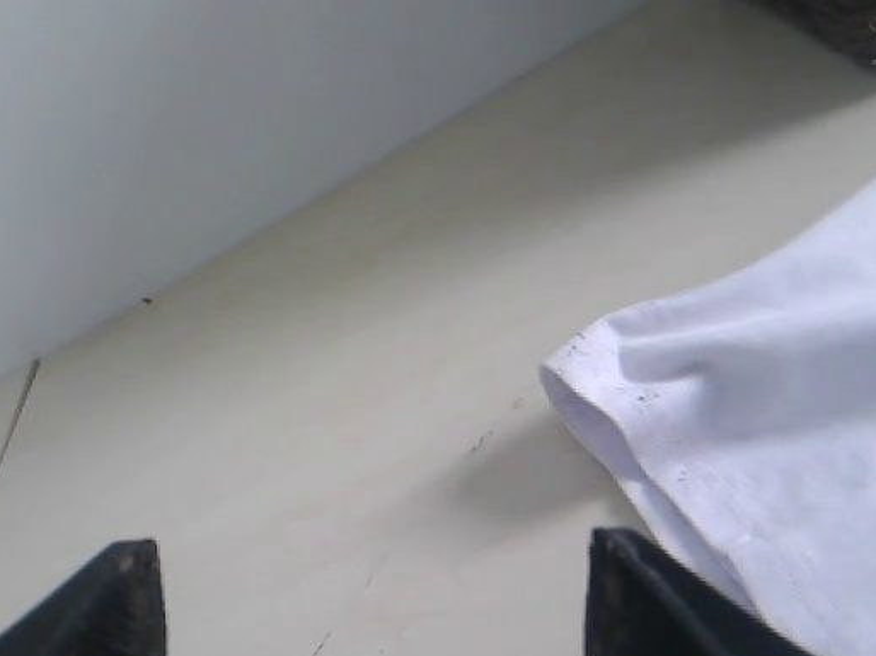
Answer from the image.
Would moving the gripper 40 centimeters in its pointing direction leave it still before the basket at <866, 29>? no
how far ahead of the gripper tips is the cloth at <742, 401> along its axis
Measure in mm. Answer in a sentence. Ignoring sideways offset, the cloth at <742, 401> is ahead of the fingertips along the tool axis by 193 millimeters.
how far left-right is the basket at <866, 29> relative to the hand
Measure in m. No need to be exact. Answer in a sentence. Centering the tool tip on the basket at <866, 29> calls for a sideways translation of 0.25 meters to the right.
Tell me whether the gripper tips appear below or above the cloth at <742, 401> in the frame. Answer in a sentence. The gripper tips appear below the cloth at <742, 401> in the frame.
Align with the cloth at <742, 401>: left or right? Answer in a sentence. Relative to my fingers, the cloth at <742, 401> is on my right.
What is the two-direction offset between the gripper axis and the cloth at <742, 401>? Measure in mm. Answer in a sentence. The sideways and vertical offset from the gripper's axis to the cloth at <742, 401> is 142 millimeters to the right and 50 millimeters down.
